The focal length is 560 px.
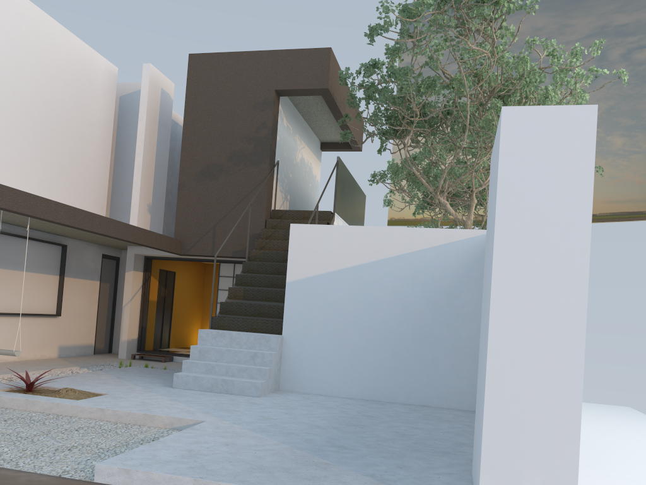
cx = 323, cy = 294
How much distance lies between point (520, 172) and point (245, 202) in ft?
24.5

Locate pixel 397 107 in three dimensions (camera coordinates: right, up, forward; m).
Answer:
(1.13, 2.87, 8.52)

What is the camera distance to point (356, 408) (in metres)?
6.37

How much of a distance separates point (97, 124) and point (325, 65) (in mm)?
4565

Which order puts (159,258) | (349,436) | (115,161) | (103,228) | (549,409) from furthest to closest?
(115,161)
(159,258)
(103,228)
(349,436)
(549,409)

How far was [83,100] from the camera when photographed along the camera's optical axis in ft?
33.9

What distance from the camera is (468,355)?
6909 millimetres

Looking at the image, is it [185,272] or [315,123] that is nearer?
[315,123]

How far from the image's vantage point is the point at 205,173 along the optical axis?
33.5ft

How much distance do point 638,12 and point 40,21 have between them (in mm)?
17969

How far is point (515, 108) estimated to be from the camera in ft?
9.98

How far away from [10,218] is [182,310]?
5.12 metres

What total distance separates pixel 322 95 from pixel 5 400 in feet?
23.7

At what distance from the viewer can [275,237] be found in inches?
377

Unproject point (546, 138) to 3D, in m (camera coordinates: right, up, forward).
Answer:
(1.20, 0.84, 2.99)

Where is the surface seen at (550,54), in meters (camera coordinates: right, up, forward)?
(3.12, 3.30, 7.65)

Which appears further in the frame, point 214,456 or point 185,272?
point 185,272

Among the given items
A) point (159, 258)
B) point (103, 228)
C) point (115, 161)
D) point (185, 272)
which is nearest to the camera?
point (103, 228)

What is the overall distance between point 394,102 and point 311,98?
92.6 inches

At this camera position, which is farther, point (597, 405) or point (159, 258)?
point (597, 405)

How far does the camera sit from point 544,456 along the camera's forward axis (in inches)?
115

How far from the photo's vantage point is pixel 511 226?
301cm

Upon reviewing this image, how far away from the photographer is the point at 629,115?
1801 centimetres
